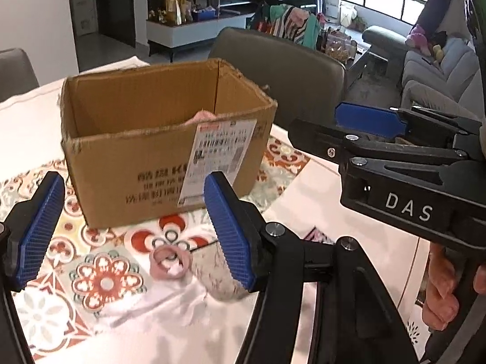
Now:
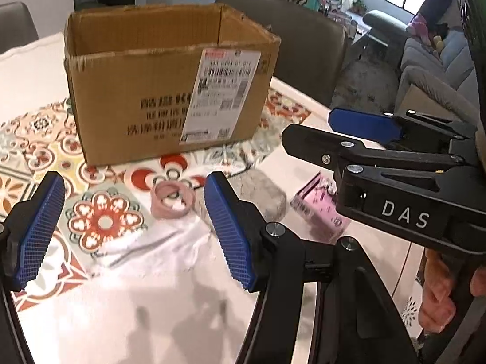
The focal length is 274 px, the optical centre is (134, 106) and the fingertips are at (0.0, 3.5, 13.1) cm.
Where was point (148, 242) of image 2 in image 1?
[147, 304]
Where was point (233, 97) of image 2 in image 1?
[229, 163]
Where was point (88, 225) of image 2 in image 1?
[91, 286]
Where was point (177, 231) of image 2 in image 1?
[175, 293]
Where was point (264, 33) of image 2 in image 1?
[261, 95]
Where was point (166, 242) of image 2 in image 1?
[164, 303]
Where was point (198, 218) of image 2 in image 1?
[194, 279]
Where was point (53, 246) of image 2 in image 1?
[58, 305]
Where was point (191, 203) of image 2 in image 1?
[188, 264]
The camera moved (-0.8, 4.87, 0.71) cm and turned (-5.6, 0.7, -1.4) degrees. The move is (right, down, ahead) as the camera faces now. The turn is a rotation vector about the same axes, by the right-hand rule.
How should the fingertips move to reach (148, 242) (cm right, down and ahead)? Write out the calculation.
Same point in image 1: (147, 304)
Lens distortion: too large to triangulate
Depth ~ 23.4 cm
Right of the camera ~ 1.3 cm
Down from the camera ~ 12.7 cm
From the fingertips = (right, down, depth) - fingertips = (1.3, 12.7, 23.4) - (0.0, 3.5, 13.1) = (1.3, 9.2, 10.3) cm
Between the fingers? no
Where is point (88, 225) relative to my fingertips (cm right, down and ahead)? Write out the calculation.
Same point in image 1: (91, 286)
Lens distortion: too large to triangulate
Depth ~ 26.3 cm
Right of the camera ~ -4.7 cm
Down from the camera ~ 12.4 cm
From the fingertips = (right, down, depth) - fingertips = (-4.7, 12.4, 26.3) - (0.0, 3.5, 13.1) = (-4.7, 8.9, 13.2) cm
Between the fingers? no
